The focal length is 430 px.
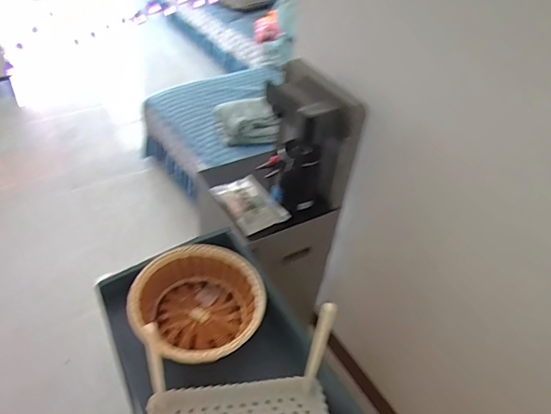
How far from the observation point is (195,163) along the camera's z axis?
2.124 metres

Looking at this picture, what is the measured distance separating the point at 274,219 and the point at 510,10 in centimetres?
68.5

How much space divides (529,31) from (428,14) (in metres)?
0.186

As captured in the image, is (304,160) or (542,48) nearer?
(542,48)

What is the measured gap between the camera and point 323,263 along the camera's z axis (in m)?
1.403

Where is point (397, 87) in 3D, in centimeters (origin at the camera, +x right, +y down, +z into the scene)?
(27.6, -27.1, 99.7)

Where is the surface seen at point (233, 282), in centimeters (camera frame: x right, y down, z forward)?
(-8.8, 15.5, 88.4)

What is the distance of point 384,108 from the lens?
40.13 inches

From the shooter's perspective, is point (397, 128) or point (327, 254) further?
point (327, 254)

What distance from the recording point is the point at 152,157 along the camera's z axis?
249.0 cm

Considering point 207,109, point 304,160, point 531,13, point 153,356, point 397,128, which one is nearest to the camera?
point 153,356

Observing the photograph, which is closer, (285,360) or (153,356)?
(153,356)

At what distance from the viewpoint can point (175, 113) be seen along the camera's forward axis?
2.379 m

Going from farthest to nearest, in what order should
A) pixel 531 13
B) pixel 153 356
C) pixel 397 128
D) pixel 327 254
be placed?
pixel 327 254, pixel 397 128, pixel 531 13, pixel 153 356

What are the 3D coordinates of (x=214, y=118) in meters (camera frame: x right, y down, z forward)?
(-0.321, -0.460, 2.230)

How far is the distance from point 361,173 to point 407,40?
335 millimetres

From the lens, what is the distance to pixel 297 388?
764mm

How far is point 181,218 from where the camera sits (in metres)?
2.329

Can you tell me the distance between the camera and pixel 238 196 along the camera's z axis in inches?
48.02

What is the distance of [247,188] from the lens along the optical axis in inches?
49.43

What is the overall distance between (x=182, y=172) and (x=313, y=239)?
118.3cm

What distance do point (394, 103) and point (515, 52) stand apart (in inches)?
9.68

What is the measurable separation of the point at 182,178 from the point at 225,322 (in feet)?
5.115
